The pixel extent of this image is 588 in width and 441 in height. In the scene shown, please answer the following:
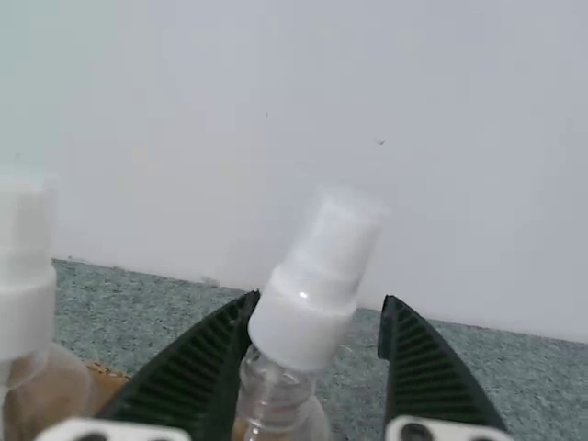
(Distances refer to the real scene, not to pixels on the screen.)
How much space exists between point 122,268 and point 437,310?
245mm

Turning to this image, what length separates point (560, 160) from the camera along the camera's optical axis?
0.906 ft

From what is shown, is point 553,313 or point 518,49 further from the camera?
point 553,313

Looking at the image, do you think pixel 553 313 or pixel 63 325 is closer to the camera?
pixel 63 325

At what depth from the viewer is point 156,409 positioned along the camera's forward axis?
8.1cm

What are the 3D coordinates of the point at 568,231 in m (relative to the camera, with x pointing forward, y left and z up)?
(0.298, -0.190, -0.008)

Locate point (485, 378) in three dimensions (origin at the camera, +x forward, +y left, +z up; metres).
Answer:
(0.275, -0.121, -0.104)

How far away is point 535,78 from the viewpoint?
256mm

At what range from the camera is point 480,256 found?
1.013 feet

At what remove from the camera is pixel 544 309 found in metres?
0.325

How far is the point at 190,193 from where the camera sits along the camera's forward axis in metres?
0.294

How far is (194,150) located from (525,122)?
0.218 metres

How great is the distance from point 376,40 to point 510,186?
13.4cm

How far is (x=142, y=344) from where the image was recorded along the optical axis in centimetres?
25.2

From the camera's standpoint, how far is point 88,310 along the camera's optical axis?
0.269 metres

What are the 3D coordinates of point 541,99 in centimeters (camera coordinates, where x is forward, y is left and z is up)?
(26.1, -15.0, 7.6)

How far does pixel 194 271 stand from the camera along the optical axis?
31.9 centimetres

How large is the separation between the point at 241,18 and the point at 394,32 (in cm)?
9.2

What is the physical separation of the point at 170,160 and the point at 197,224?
5.0cm

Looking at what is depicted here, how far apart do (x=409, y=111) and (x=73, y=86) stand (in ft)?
0.709
